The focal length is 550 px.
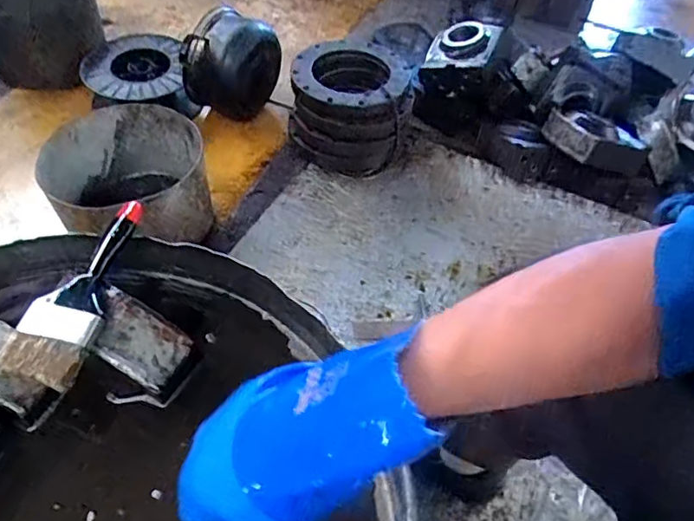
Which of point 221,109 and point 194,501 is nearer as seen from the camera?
point 194,501

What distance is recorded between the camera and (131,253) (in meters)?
0.62

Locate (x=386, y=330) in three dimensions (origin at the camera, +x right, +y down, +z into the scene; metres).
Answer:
(0.074, 0.130, 1.015)

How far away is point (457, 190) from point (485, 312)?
1.02m

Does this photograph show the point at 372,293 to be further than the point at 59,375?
Yes

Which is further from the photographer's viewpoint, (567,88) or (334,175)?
(567,88)

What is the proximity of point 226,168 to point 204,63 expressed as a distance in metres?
0.23

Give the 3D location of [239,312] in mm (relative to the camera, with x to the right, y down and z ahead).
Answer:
(-119, 57, 605)

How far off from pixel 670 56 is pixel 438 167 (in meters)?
0.93

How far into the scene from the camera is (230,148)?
1.32 metres

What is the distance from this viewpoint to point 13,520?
45.7 centimetres

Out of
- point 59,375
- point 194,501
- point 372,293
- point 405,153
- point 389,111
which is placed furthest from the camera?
point 405,153

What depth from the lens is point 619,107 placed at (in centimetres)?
150.7

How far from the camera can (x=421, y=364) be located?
30.5 centimetres

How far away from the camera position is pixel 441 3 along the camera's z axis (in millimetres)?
2038

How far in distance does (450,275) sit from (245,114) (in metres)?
0.62

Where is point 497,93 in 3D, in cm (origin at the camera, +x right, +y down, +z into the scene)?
(39.4, -43.7, 143.6)

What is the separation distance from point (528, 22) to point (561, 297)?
2207 millimetres

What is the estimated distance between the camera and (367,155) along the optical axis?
49.08 inches

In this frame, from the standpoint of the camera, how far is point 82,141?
105.5 cm

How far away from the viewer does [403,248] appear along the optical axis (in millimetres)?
1146

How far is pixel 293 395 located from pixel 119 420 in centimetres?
29.4

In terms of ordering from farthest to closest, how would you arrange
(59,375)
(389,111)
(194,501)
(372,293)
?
(389,111), (372,293), (59,375), (194,501)
